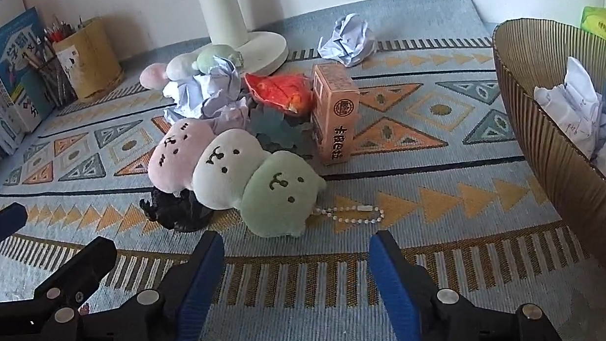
camera depth of the orange box: 18.0 centimeters
the orange box length estimate: 6.8 centimeters
direct distance the orange box at pixel (335, 111)–the ribbed brown bowl at pixel (532, 51): 18.0 centimeters
